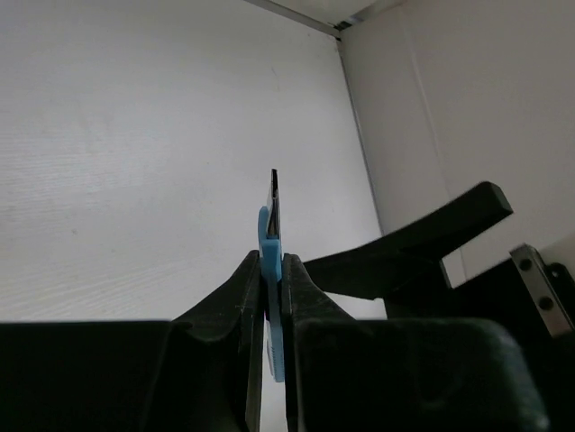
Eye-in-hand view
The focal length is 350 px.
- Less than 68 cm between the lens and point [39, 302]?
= Yes.
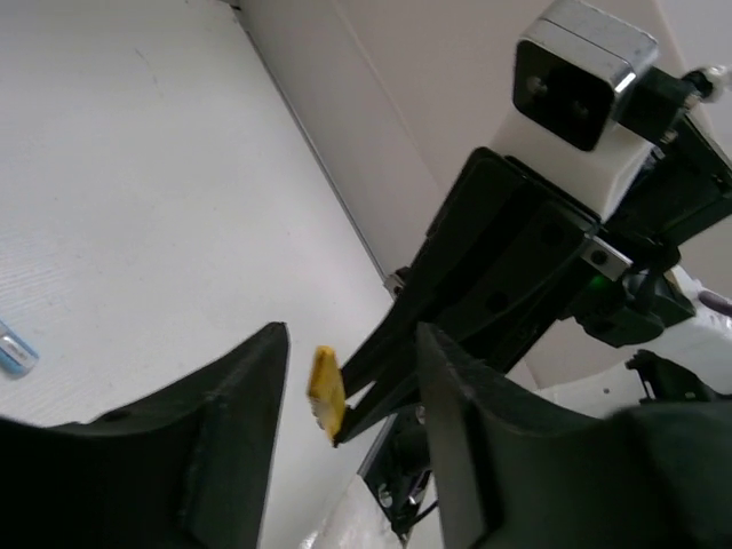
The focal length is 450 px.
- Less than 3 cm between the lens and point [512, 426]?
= No.
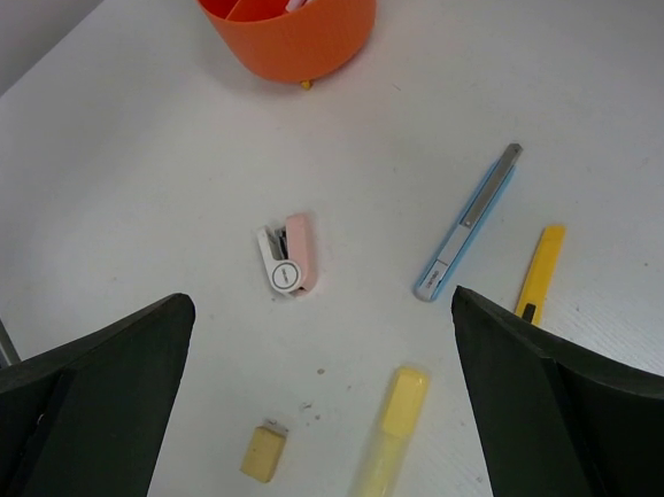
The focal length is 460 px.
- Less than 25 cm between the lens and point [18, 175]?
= No.
